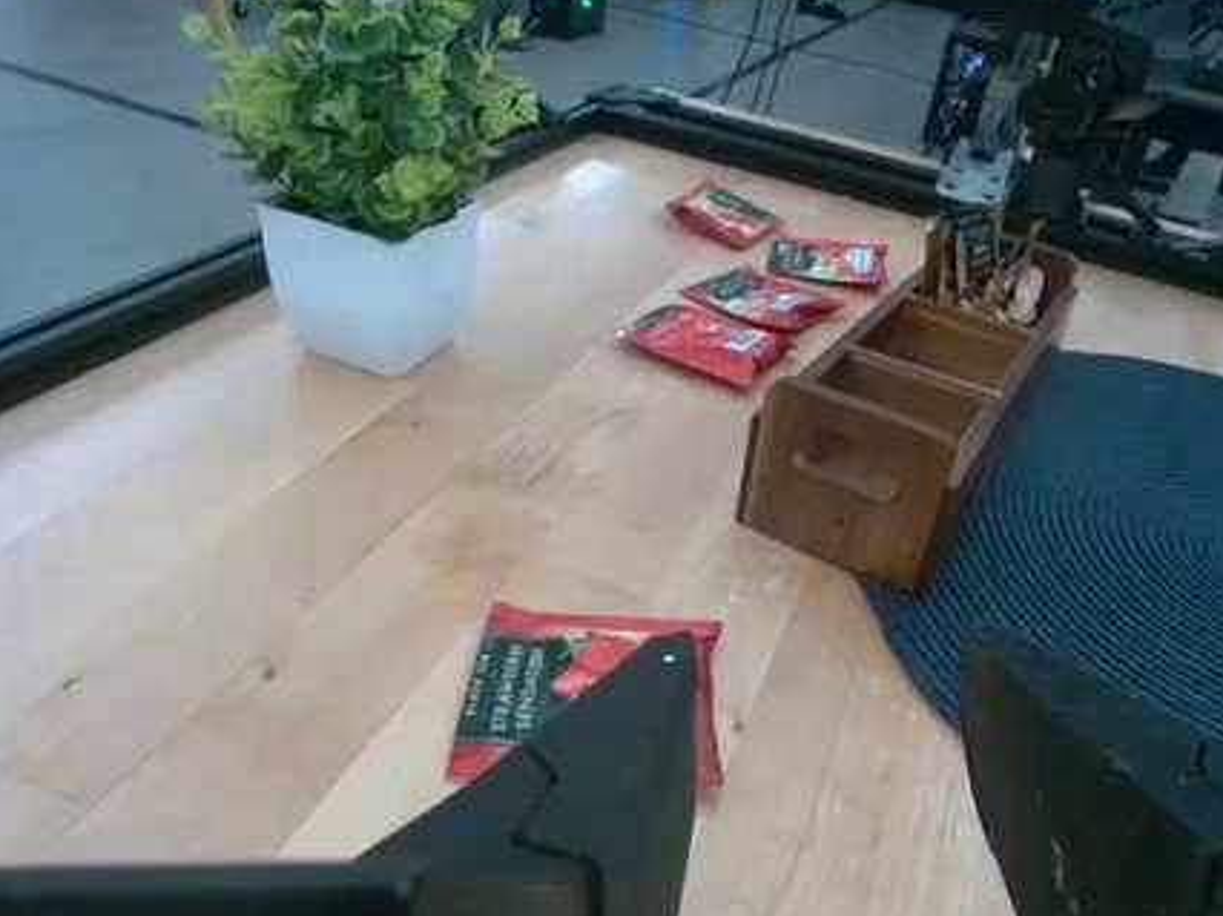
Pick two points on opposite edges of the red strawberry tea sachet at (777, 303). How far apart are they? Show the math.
Actual size ≈ 7.2 cm
Edge pixels: (704, 279), (821, 318)
Size in the image = √((821 - 704)² + (318 - 279)²) = 123 px
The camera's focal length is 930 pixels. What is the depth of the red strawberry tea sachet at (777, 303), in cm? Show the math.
Depth = focal length × actual size / size in the image = 930 × 7.2 / 123 = 54.4 cm
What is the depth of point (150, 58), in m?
3.328
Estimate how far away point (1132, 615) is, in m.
0.354
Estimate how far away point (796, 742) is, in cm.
28.7
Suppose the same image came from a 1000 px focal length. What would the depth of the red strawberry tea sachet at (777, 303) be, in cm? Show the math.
Depth = focal length × actual size / size in the image = 1000 × 7.2 / 123 = 58.5 cm
